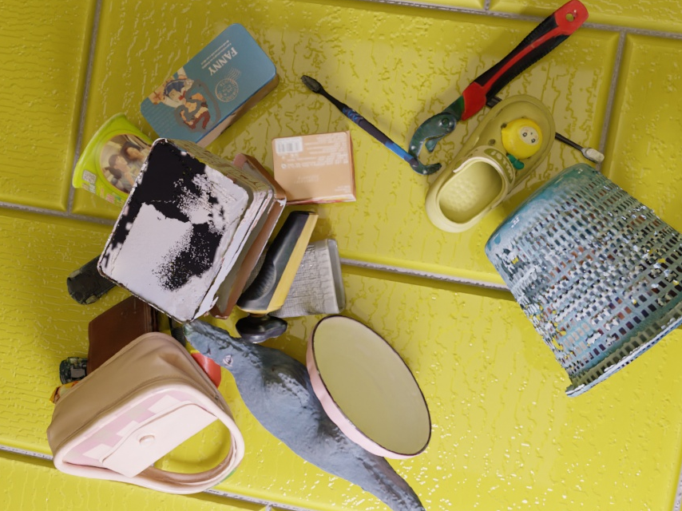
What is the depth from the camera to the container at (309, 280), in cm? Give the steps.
Opposite edges: (316, 241), (315, 315)
Actual span parallel to the image plane: about 9.3 cm
Span in pixels = sqrt((316 - 315)^2 + (315 - 241)^2) = 74 px
Focal length: about 730 px
Depth = focal length * actual span / span in pixels = 730 * 9.3 / 74 = 91.7 cm
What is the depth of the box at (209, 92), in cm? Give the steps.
Opposite edges: (158, 137), (261, 48)
Actual span parallel to the image plane: about 17.2 cm
Span in pixels = sqrt((261 - 158)^2 + (137 - 48)^2) = 136 px
Depth = focal length * actual span / span in pixels = 730 * 17.2 / 136 = 92.3 cm
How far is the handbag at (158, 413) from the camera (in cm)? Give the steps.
Opposite edges: (47, 436), (242, 436)
Actual span parallel to the image plane: about 24.0 cm
Span in pixels = 242 - 47 = 195 px
Depth = focal length * actual span / span in pixels = 730 * 24.0 / 195 = 89.8 cm
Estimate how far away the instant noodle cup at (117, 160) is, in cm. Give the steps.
Opposite edges: (125, 115), (88, 192)
Actual span parallel to the image plane: about 10.8 cm
Span in pixels = sqrt((125 - 88)^2 + (192 - 115)^2) = 85 px
Depth = focal length * actual span / span in pixels = 730 * 10.8 / 85 = 92.8 cm
